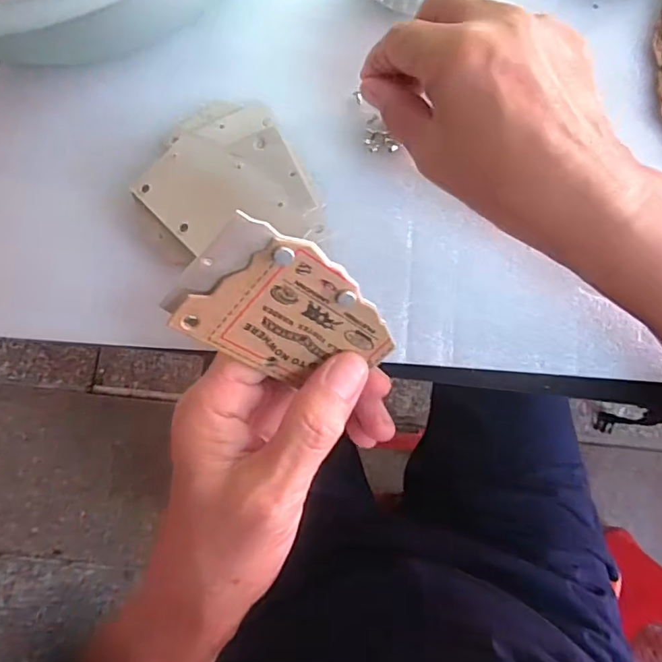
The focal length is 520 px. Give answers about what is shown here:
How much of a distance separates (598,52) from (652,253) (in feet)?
0.561

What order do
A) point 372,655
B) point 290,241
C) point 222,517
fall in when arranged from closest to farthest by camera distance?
point 290,241, point 222,517, point 372,655

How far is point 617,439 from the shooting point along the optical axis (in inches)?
38.70

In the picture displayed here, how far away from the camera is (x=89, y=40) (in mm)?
276

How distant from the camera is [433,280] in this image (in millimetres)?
269

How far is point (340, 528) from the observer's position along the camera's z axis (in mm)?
385

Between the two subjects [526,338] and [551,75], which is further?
[526,338]

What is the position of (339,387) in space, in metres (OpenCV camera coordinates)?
(0.004, 0.021, 0.206)

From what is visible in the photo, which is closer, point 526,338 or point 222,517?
point 222,517

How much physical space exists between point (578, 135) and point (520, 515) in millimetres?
367

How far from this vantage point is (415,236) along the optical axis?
270 mm

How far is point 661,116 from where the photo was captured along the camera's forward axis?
0.891 feet

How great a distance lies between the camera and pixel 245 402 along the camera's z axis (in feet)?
0.706

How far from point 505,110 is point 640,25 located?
17.6 cm

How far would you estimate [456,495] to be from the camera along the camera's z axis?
501 mm

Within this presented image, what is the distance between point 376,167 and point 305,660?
30.9 cm

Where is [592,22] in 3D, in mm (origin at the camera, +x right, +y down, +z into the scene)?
(153, -180, 277)

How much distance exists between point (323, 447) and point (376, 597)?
0.721 ft

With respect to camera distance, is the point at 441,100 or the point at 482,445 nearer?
the point at 441,100

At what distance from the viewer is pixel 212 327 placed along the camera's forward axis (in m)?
0.195

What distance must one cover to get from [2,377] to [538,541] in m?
1.026

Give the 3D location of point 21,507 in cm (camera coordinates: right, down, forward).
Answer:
(-57.6, 32.3, 104.1)

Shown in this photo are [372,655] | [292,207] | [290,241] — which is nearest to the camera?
[290,241]
